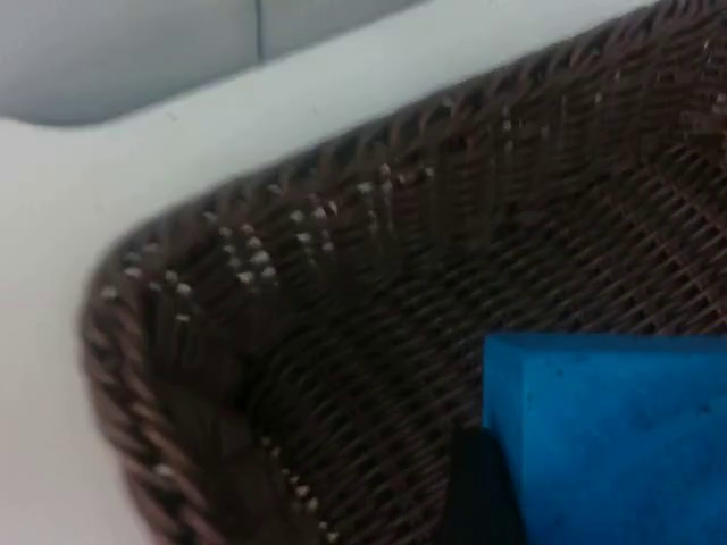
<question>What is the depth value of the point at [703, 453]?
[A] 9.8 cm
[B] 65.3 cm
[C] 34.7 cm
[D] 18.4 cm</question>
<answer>[A] 9.8 cm</answer>
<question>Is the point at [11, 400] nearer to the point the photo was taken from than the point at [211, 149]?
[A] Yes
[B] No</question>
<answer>[A] Yes</answer>
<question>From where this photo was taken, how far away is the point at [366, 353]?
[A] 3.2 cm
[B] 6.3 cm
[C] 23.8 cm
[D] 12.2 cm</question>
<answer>[C] 23.8 cm</answer>
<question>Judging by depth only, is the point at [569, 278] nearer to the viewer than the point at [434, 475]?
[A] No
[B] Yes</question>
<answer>[A] No</answer>
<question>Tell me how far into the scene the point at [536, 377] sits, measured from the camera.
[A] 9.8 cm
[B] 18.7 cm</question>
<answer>[A] 9.8 cm</answer>
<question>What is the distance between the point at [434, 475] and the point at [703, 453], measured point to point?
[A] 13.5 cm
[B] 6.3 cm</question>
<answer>[A] 13.5 cm</answer>
